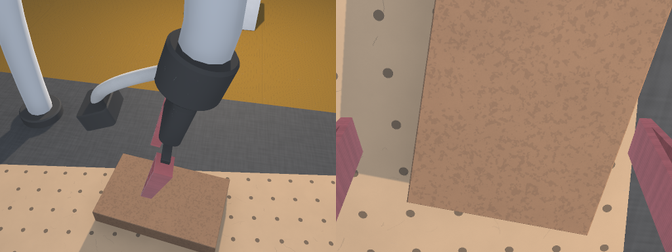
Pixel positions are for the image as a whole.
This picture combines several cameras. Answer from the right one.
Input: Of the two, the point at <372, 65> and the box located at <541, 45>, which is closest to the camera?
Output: box located at <541, 45>
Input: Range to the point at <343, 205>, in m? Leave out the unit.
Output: 0.274
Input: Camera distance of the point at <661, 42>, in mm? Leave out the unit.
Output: 225
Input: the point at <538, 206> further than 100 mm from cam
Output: yes
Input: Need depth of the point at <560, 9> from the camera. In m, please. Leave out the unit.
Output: 0.186
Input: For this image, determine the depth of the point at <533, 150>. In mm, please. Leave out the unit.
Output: 221
